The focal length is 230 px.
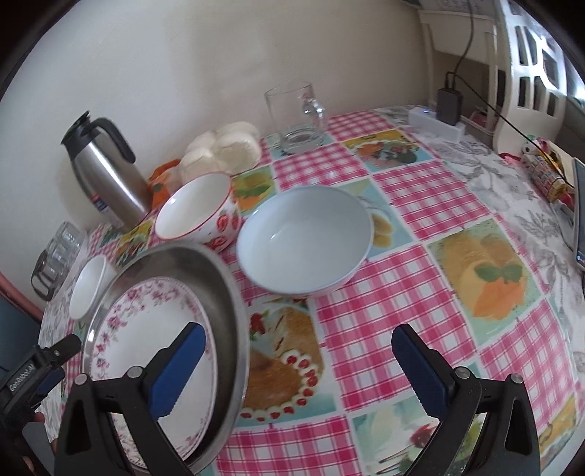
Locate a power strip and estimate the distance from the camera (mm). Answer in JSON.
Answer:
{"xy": [435, 121], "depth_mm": 302}

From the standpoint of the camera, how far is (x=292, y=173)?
325 mm

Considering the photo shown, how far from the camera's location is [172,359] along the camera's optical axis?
73mm

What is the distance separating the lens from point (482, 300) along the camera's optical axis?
6.10 inches

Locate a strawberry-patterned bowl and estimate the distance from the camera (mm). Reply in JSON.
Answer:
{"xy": [199, 209], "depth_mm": 289}

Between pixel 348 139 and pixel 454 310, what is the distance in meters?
0.328

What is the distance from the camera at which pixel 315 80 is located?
39.3cm

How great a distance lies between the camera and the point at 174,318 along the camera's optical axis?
18.9 cm

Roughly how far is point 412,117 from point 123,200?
0.602 m

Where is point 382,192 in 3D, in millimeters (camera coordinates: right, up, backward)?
(108, 82, -260)

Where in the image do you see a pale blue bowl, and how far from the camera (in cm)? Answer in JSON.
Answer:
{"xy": [304, 238], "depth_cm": 21.5}

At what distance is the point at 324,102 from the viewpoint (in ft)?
1.433

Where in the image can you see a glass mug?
(296, 117)

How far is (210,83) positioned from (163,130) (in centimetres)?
15.7

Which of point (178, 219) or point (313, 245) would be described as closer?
point (313, 245)

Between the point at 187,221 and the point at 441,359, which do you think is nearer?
the point at 441,359

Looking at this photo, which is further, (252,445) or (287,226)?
(287,226)

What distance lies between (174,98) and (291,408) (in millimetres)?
583

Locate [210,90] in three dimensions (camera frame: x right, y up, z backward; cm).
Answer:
(-18.9, 36.7, -36.6)

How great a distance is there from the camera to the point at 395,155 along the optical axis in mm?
296

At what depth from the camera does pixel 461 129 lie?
276 millimetres
